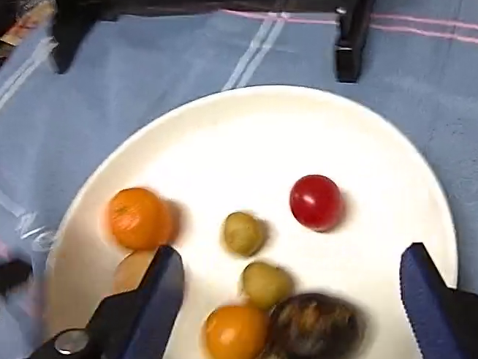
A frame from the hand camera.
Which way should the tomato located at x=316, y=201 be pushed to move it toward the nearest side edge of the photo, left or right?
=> right
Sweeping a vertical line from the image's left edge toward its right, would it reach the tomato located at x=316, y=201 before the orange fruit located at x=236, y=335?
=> no
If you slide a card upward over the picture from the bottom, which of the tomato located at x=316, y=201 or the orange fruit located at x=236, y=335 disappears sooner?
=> the orange fruit
